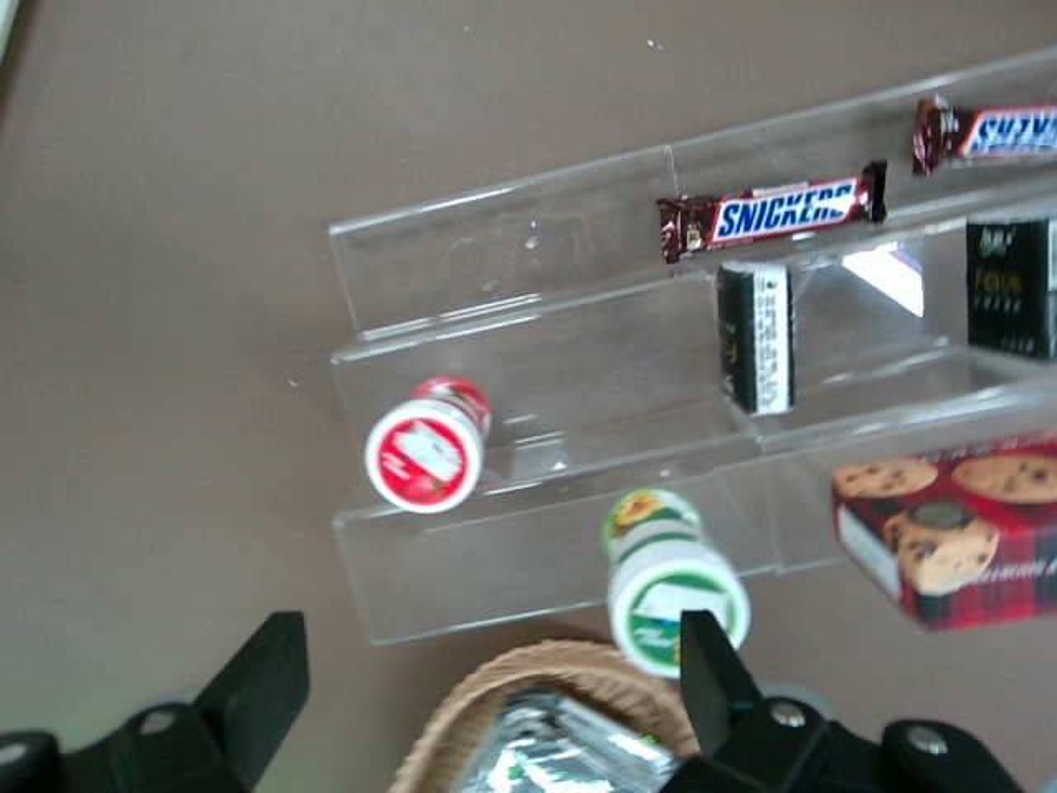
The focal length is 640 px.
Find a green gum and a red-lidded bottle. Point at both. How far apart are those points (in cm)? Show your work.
Green gum: at (674, 588), depth ≈ 25.6 cm
Red-lidded bottle: at (426, 448), depth ≈ 30.8 cm
Difference across the image ≈ 12.0 cm
Depth difference = 30.8 - 25.6 = 5.2 cm
Total distance = √(difference across the image² + depth difference²) = √(12.0² + 5.2²) = 13.1 cm
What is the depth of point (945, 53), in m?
0.417
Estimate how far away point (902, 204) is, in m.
0.433
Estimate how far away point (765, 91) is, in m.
0.425
